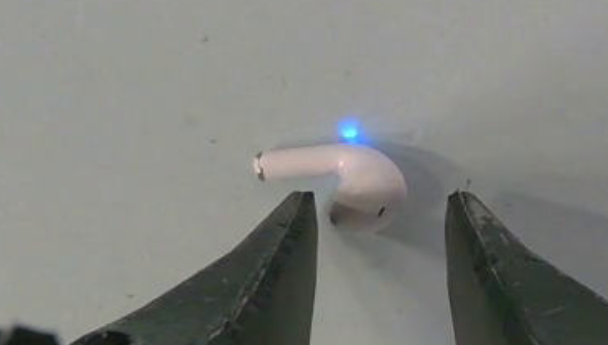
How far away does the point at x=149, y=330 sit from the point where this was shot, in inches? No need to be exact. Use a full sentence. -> Along the camera's viewing axis, the point at x=149, y=330 is 3 inches out.
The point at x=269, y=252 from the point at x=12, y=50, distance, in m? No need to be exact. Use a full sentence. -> The point at x=269, y=252 and the point at x=12, y=50 are 0.08 metres apart.
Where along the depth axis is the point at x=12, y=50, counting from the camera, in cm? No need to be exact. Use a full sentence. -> From the lens, the point at x=12, y=50 is about 15 centimetres away.
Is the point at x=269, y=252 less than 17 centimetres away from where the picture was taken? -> yes
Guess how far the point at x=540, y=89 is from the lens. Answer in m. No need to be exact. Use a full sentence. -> The distance from the camera to the point at x=540, y=89 is 0.15 metres.
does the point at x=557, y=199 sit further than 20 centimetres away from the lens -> no
